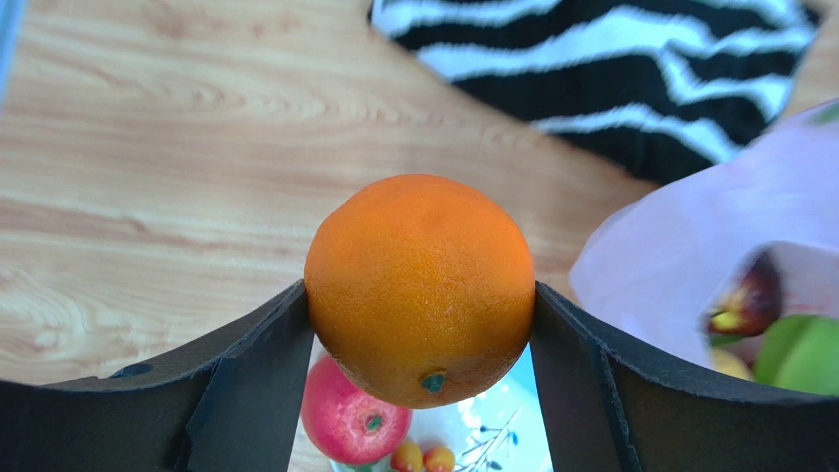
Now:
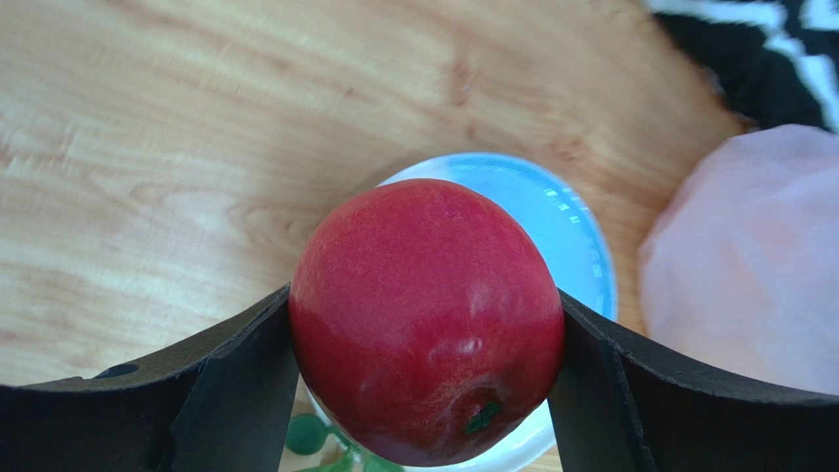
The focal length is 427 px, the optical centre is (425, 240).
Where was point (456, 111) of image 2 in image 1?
hidden
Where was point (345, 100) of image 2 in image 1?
hidden
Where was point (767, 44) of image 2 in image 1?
[643, 129]
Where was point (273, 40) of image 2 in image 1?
[275, 238]
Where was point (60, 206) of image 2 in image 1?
hidden
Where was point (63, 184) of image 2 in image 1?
hidden
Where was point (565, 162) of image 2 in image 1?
hidden
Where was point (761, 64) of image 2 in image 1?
[643, 144]
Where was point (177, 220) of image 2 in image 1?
hidden
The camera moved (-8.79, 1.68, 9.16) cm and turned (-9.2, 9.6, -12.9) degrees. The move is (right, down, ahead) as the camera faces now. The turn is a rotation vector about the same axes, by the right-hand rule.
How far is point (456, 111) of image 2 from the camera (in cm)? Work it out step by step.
Same point in image 1: hidden, so can't triangulate
Depth ≈ 25.9 cm
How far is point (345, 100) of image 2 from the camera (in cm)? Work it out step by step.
Same point in image 1: hidden, so can't triangulate
Depth ≈ 23.7 cm
